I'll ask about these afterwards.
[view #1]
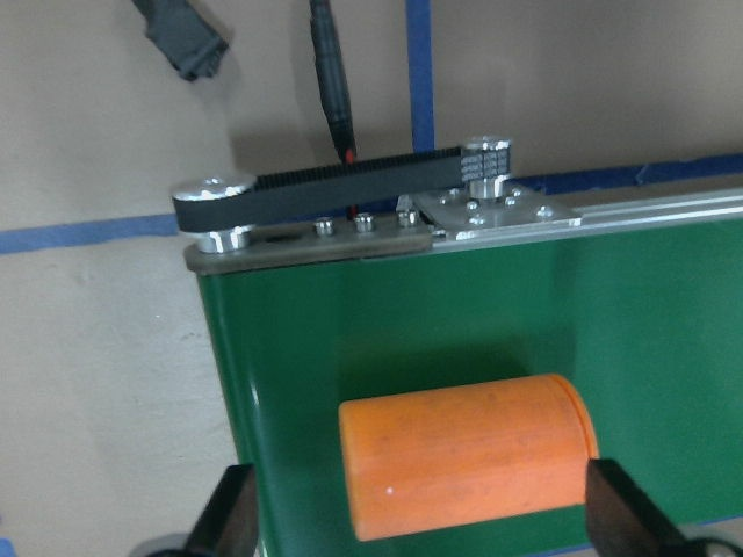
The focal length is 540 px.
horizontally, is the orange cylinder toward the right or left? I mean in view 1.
Right
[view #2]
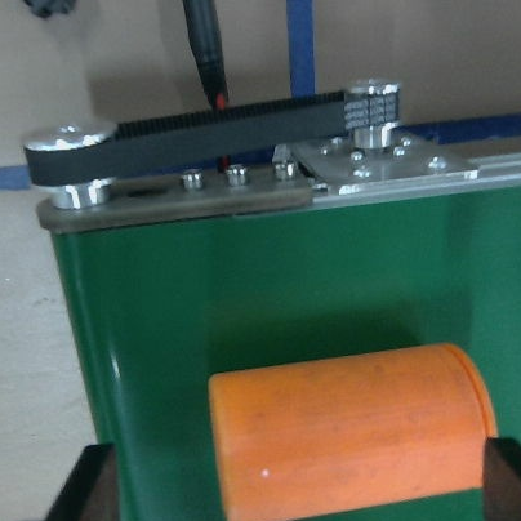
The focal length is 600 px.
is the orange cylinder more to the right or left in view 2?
Right
